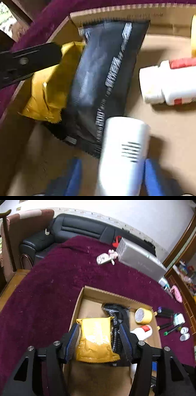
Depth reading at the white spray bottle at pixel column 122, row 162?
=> 110 mm
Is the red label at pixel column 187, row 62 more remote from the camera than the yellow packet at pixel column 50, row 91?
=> No
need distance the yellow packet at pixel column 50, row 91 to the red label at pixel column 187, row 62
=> 107 mm
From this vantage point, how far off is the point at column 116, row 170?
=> 109 mm
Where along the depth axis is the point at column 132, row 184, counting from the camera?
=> 107 mm
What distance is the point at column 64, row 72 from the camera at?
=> 163 mm
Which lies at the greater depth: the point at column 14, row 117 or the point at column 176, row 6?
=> The point at column 14, row 117
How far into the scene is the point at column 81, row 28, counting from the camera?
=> 175 mm
